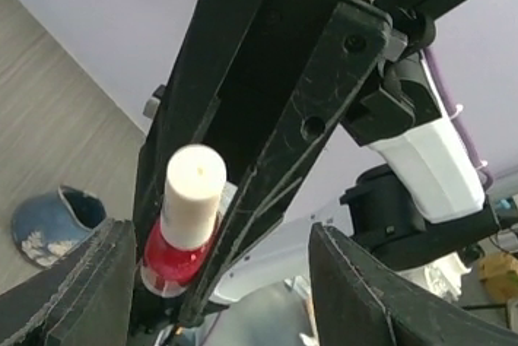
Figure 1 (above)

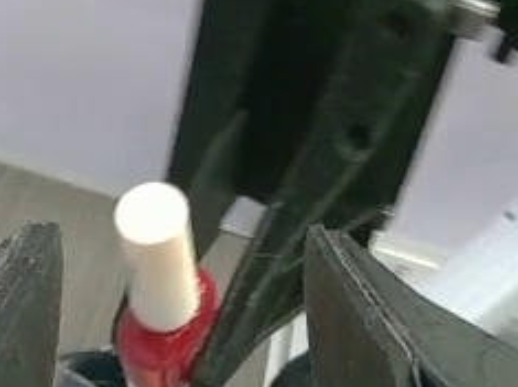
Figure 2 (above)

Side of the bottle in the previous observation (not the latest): left.
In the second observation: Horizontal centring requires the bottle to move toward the right.
